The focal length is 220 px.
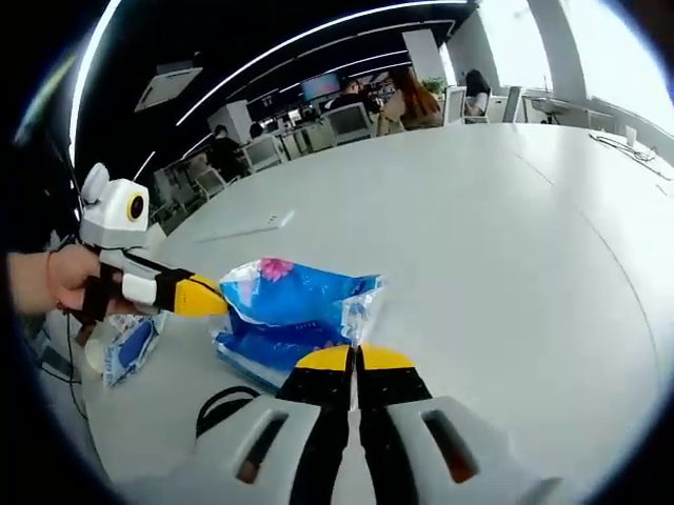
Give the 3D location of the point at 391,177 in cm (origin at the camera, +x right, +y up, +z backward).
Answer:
(8.0, 12.7, -39.9)

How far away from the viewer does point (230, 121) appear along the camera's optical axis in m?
4.572

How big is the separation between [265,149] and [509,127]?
9.376 ft

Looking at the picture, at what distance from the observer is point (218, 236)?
455 mm

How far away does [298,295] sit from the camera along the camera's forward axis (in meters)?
0.157

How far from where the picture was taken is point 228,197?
80.5 cm

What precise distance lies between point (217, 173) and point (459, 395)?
3.328 m

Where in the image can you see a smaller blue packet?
(131, 348)

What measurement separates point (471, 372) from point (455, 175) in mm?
319

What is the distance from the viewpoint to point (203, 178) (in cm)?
268.4

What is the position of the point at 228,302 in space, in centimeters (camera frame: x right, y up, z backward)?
(-10.4, -5.0, -16.7)

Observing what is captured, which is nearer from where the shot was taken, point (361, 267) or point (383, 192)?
point (361, 267)

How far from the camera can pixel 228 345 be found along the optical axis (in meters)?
0.151

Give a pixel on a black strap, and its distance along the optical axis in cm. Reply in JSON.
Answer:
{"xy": [221, 406], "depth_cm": 11.6}

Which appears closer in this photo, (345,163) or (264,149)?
(345,163)

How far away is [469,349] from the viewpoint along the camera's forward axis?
122 millimetres

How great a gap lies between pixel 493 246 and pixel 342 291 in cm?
15.3

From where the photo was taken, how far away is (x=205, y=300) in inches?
5.96

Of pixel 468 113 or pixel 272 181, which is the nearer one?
pixel 272 181
